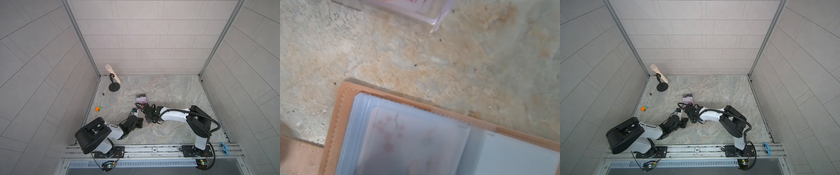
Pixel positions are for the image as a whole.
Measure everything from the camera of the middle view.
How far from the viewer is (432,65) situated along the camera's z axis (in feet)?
0.355

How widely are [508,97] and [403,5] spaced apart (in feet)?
0.291

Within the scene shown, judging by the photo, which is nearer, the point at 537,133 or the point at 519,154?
the point at 519,154

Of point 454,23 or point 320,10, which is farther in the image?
point 454,23

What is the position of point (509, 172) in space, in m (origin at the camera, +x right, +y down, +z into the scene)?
(0.051, 0.048, 0.109)

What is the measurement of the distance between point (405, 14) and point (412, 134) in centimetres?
6.5

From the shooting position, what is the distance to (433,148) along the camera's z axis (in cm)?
9.7

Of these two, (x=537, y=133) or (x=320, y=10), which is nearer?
(x=320, y=10)

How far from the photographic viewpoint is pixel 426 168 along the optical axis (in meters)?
0.096

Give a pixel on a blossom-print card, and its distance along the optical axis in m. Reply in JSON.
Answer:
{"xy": [405, 141], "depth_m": 0.092}

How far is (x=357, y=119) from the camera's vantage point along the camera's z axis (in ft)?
0.304

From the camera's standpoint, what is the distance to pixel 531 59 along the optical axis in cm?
12.7

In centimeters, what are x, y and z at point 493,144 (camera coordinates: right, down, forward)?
(4.1, 3.1, 10.5)

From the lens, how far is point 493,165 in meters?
0.106

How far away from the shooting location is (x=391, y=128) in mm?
90

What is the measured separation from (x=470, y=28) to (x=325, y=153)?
0.119 meters

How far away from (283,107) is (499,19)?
0.483 ft

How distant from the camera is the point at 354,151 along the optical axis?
89 millimetres
